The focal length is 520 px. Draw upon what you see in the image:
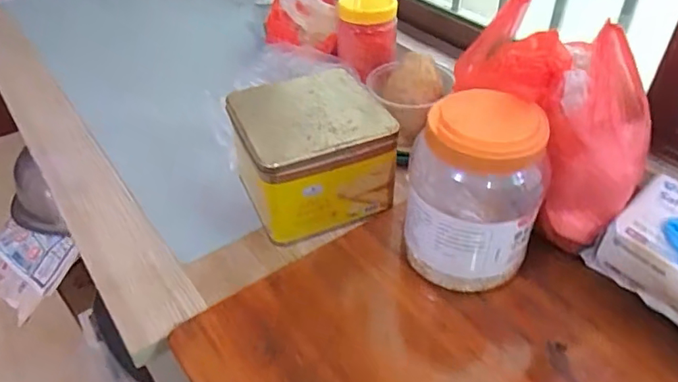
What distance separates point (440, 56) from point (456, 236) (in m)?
0.453

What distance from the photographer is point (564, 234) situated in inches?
23.77

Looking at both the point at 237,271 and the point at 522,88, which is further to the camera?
the point at 237,271

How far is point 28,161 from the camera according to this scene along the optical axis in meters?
1.214

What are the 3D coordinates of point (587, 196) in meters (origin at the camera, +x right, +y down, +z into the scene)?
(0.261, 0.006, 0.548)

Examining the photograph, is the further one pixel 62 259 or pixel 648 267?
pixel 62 259

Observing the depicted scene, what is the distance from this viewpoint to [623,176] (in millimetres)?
524

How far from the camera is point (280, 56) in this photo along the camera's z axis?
0.831 meters

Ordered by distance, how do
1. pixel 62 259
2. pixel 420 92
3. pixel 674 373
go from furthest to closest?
pixel 62 259, pixel 420 92, pixel 674 373

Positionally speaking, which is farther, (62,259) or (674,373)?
(62,259)

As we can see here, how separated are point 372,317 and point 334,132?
0.714 feet

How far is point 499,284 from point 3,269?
1.105 meters

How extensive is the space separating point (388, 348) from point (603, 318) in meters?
0.234

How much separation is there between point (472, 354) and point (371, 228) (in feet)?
0.681

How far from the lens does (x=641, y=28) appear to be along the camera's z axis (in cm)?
121.0

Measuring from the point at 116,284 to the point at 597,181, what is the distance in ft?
1.800

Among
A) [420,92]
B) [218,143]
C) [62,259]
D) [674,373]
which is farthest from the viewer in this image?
[62,259]

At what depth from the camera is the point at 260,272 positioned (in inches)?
24.73

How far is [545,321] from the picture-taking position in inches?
21.93

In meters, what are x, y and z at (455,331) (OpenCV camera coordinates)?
(0.125, 0.150, 0.555)

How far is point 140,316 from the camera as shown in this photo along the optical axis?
1.907 feet

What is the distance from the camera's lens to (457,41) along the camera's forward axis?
88.0 cm

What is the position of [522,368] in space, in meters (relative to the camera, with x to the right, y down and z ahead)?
(0.183, 0.176, 0.517)
